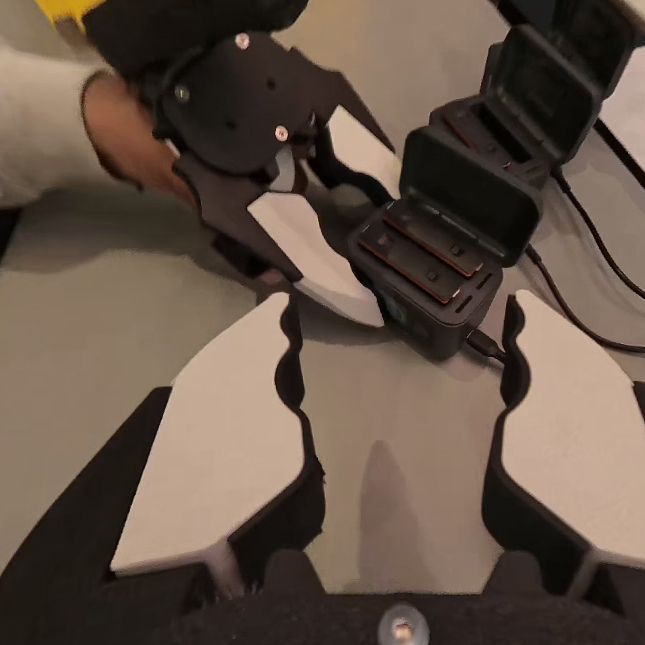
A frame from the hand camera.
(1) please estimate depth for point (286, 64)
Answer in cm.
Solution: 21.6 centimetres
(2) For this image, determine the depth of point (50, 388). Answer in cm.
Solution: 26.7 centimetres
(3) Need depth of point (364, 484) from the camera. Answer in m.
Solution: 0.220 metres
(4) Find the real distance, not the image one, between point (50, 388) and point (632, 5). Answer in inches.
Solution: 14.6 inches
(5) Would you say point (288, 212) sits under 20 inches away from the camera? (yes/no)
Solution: yes
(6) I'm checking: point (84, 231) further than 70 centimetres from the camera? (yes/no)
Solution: no
